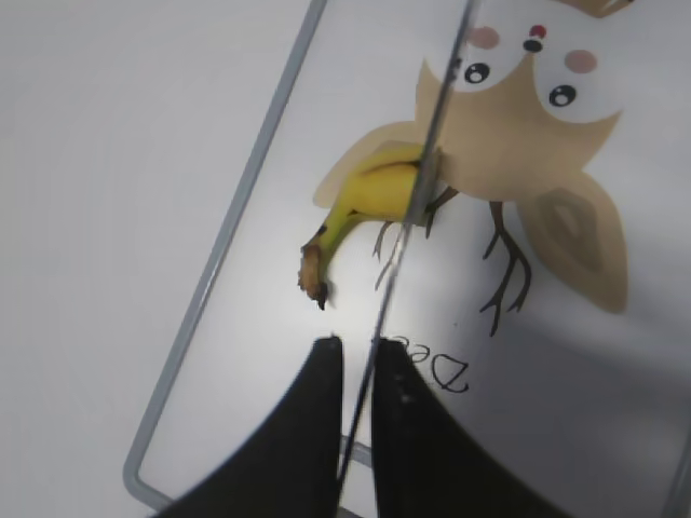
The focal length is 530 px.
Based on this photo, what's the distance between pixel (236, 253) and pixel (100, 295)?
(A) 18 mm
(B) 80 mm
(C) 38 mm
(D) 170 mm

(B)

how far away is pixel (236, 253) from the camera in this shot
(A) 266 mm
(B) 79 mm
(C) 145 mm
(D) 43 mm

(A)

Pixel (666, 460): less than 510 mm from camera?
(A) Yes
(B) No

(A)

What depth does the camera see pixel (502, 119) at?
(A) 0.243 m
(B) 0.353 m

(A)

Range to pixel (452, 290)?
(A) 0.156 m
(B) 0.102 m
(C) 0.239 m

(C)

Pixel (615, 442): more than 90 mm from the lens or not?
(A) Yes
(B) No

(A)

